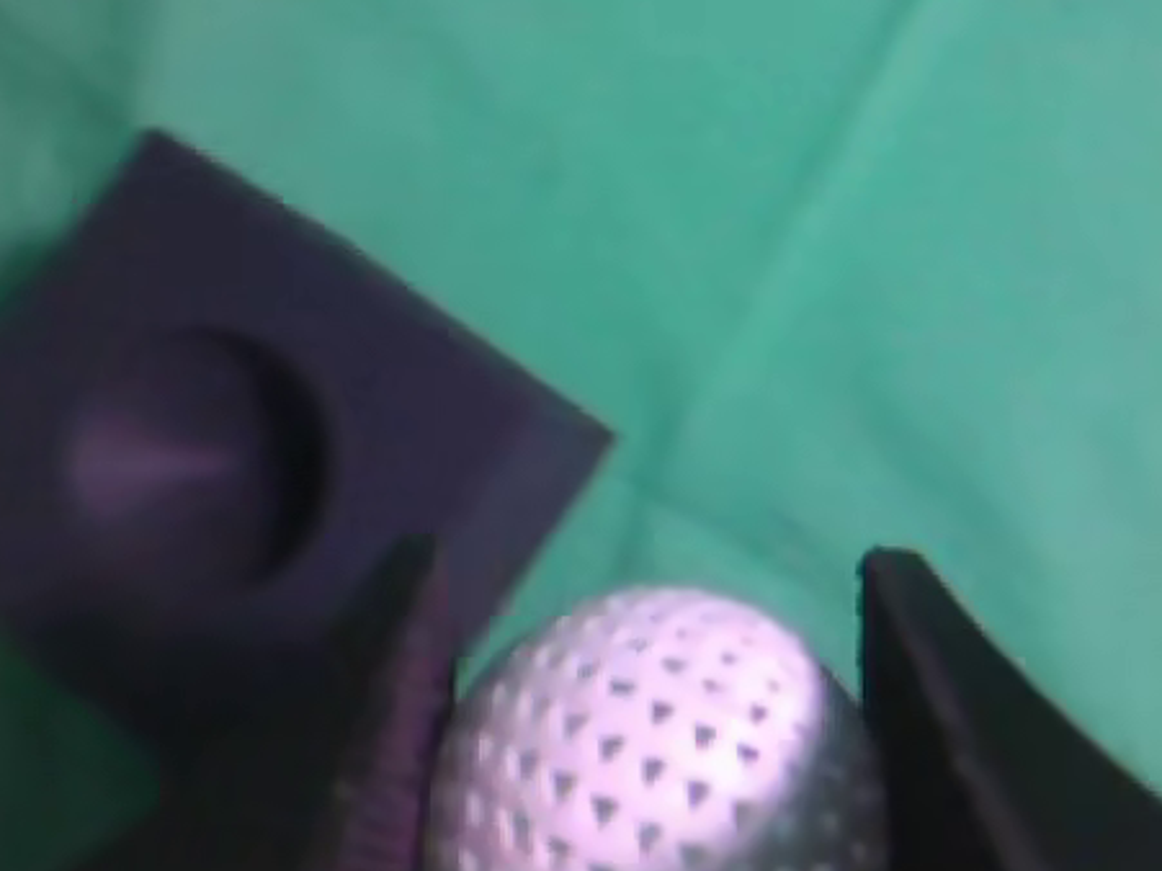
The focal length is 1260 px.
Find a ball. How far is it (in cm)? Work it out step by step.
Location: (658, 776)
Opposite edges: (436, 766), (877, 766)
Apparent size = 877 - 436 = 441 px
Actual size ≈ 3.5 cm
Depth = focal length * actual size / apparent size = 1260 * 3.5 / 441 = 10.0 cm
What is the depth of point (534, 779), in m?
0.096
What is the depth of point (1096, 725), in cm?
26.4
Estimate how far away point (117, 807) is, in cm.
28.3
